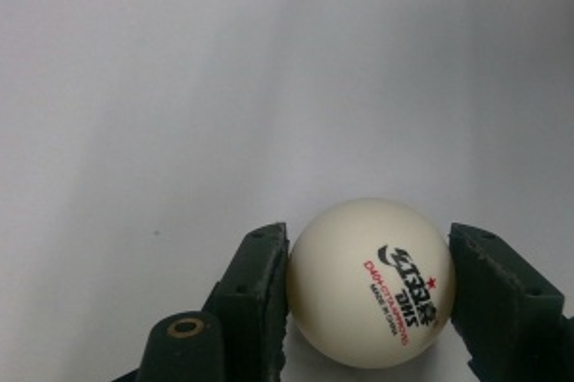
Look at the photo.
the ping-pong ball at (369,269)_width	1.3 inches
